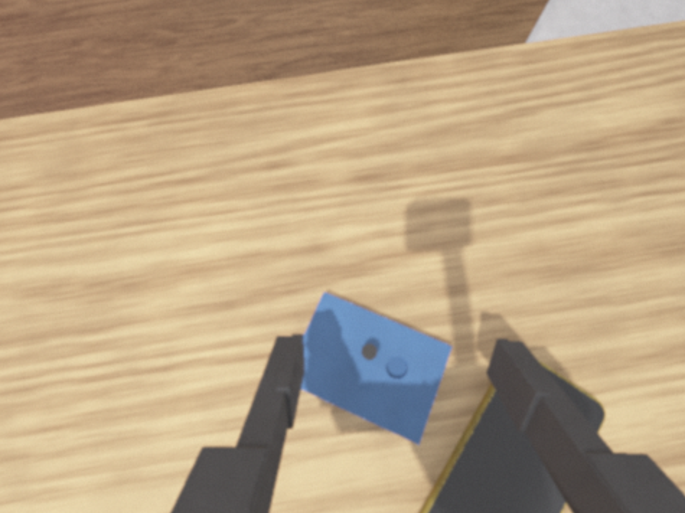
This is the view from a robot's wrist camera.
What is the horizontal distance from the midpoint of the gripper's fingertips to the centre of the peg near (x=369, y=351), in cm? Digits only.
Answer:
1.5
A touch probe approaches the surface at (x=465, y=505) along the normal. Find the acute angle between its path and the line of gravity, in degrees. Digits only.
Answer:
0
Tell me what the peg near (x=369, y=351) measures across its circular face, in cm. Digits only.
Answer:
1.1
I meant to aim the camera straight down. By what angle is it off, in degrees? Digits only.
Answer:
17
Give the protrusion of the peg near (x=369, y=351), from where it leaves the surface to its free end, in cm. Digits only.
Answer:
1.2
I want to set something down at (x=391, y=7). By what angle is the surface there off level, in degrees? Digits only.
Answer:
90
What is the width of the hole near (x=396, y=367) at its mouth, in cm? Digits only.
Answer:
1.5
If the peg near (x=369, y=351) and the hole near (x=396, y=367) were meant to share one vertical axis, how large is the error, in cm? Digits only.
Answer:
2.2
